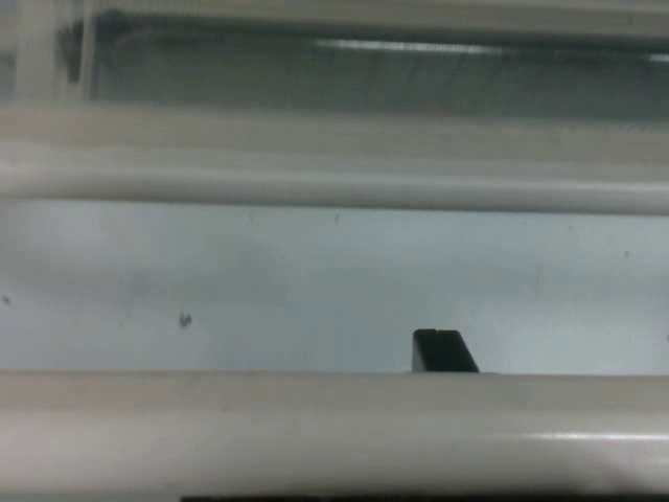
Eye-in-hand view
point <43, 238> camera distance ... 29 cm
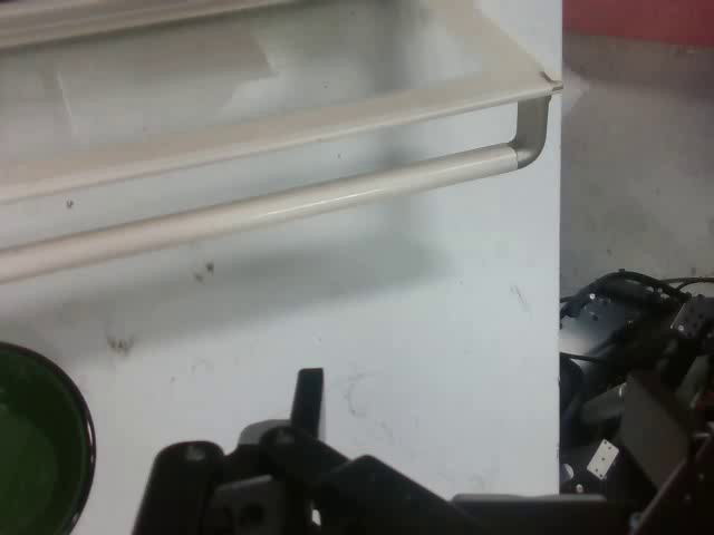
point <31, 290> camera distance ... 51 cm
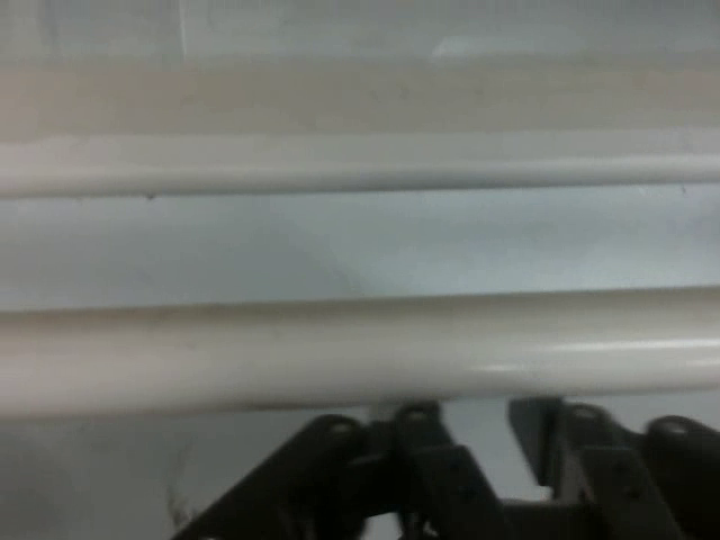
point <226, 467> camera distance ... 26 cm
